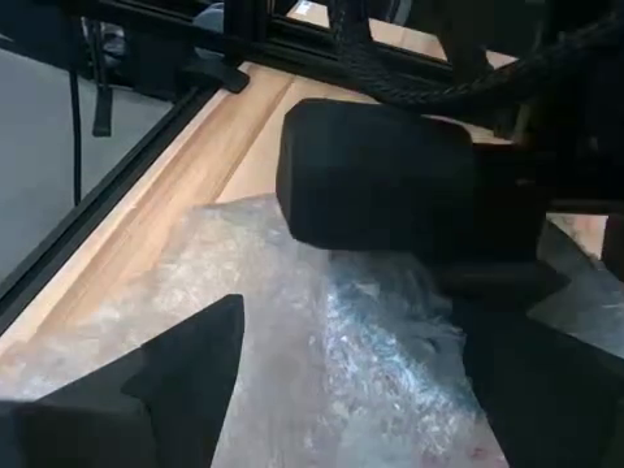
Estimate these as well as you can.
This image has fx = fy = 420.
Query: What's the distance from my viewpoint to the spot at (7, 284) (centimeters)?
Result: 21 cm
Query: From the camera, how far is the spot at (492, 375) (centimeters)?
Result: 9 cm
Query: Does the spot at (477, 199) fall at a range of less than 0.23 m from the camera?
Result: yes
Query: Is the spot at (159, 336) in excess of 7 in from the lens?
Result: no
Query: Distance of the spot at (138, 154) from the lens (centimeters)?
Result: 29 cm
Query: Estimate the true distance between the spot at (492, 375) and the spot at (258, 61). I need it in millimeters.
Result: 377 mm
